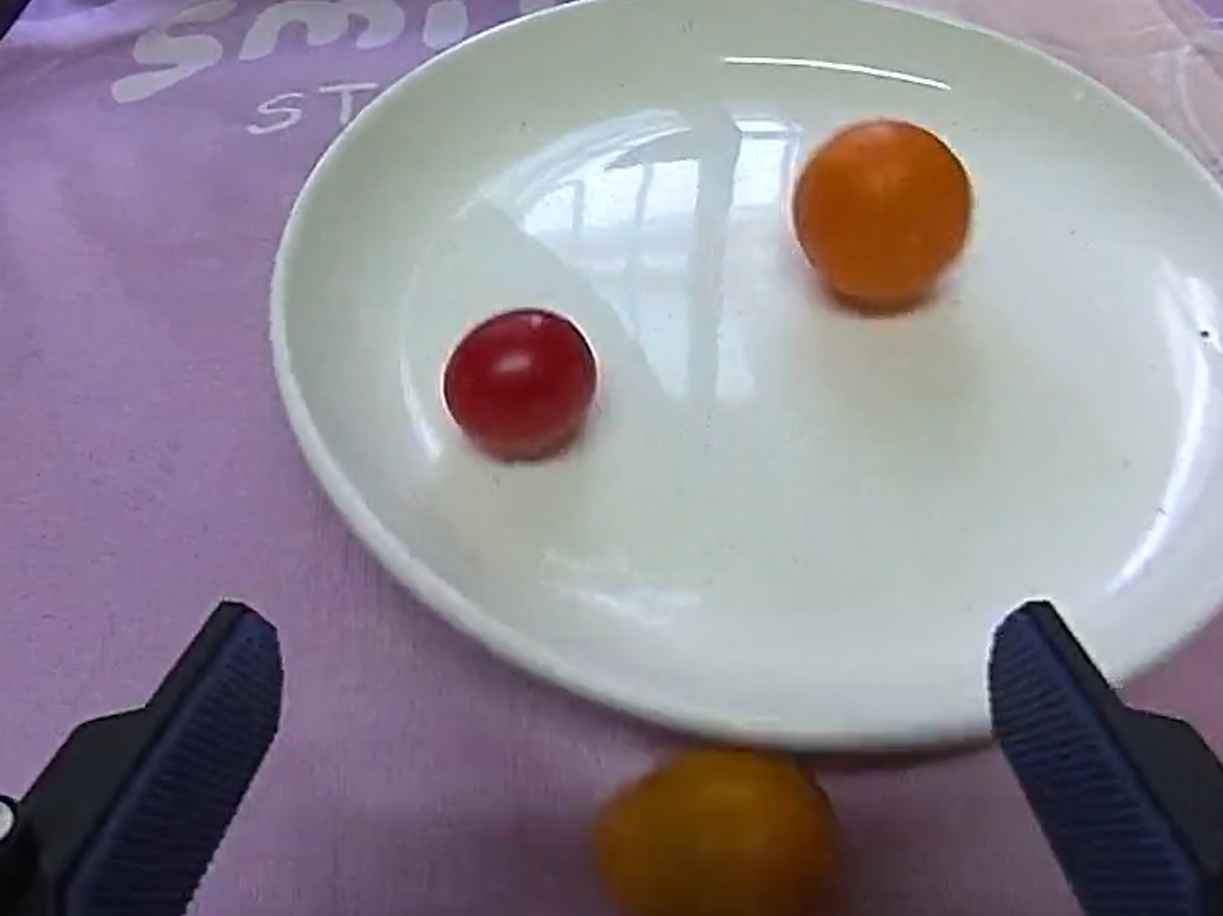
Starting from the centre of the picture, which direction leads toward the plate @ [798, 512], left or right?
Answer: Right.
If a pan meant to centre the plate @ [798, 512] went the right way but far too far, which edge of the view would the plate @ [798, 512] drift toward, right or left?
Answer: Left.
